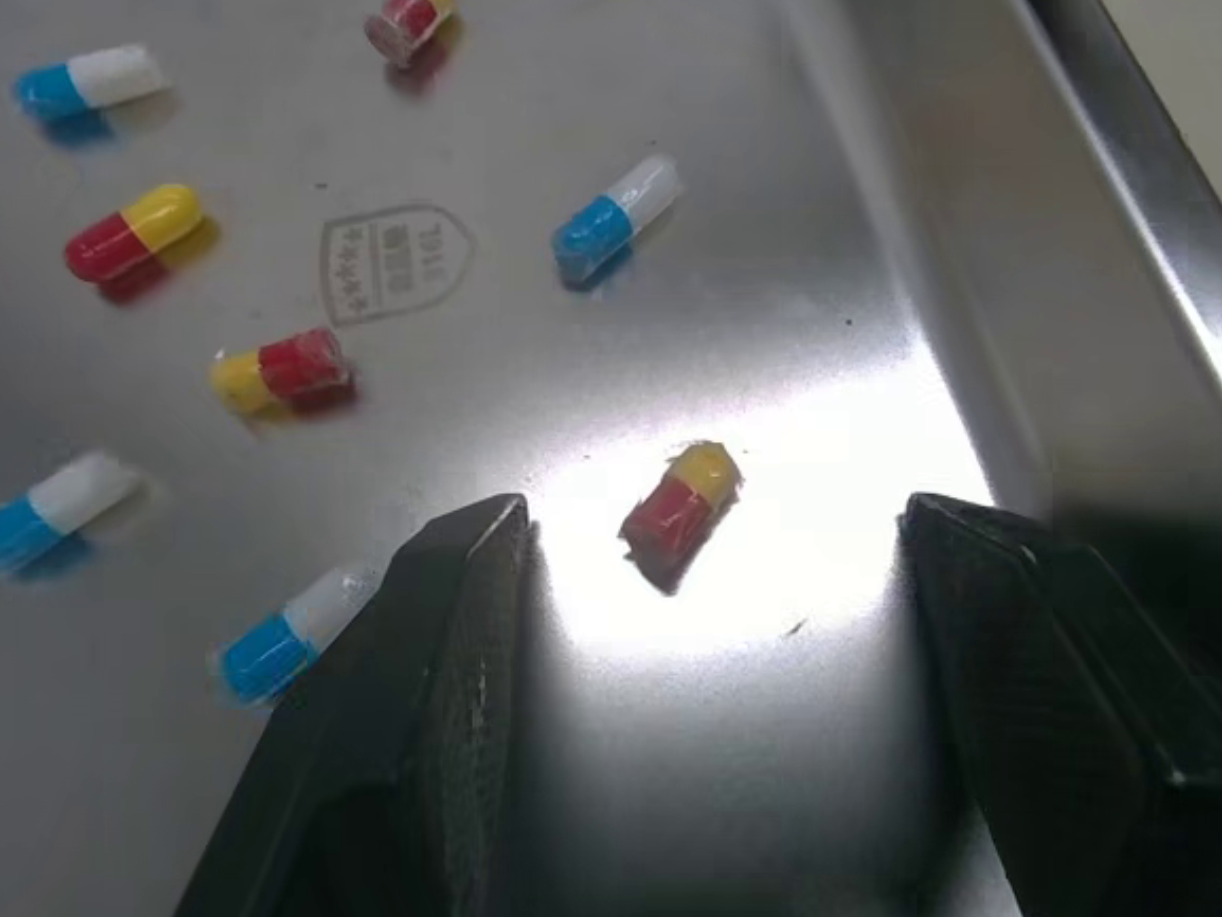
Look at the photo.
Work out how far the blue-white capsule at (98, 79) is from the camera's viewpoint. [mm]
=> About 130 millimetres.
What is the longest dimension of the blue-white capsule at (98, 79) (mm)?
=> About 21 millimetres.
